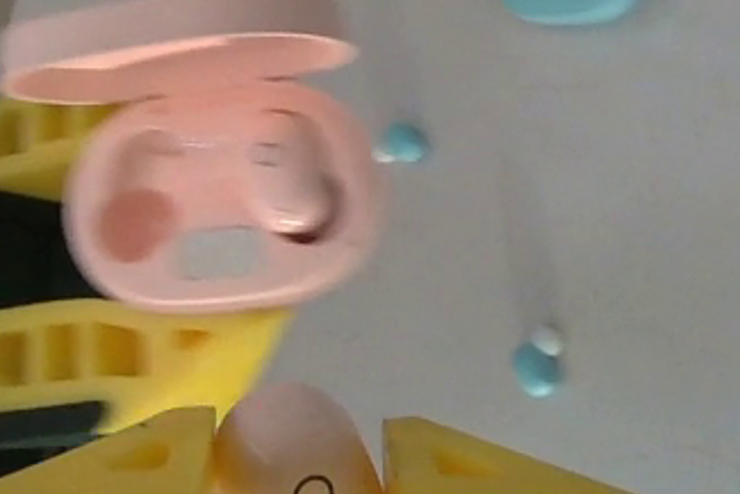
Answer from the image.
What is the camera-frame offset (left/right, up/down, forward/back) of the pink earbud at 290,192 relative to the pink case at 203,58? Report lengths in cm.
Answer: right by 1.4 / down by 2.2 / forward by 0.7
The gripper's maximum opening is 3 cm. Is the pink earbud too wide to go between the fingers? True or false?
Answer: False.
